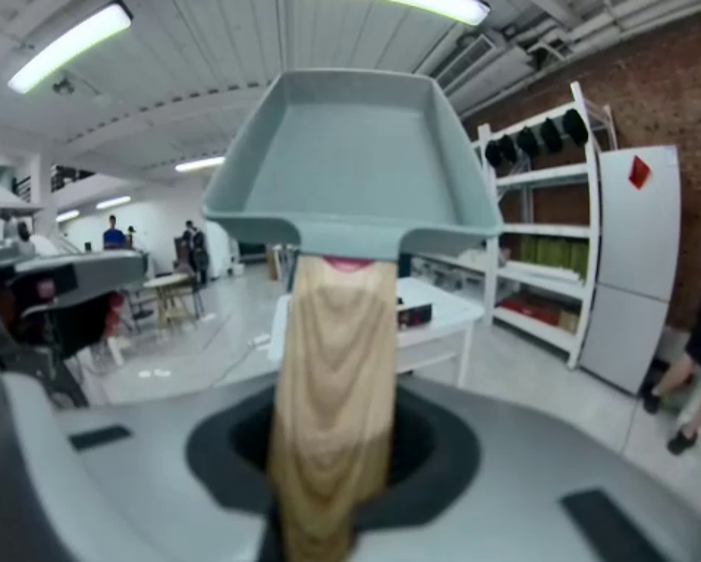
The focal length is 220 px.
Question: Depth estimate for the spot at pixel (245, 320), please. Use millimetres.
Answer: Roughly 2894 millimetres.

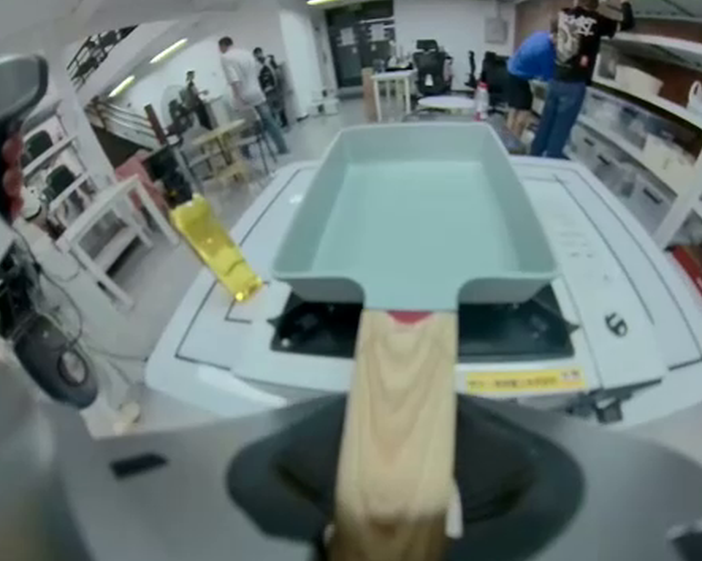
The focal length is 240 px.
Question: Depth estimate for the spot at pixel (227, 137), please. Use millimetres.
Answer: Roughly 2462 millimetres.

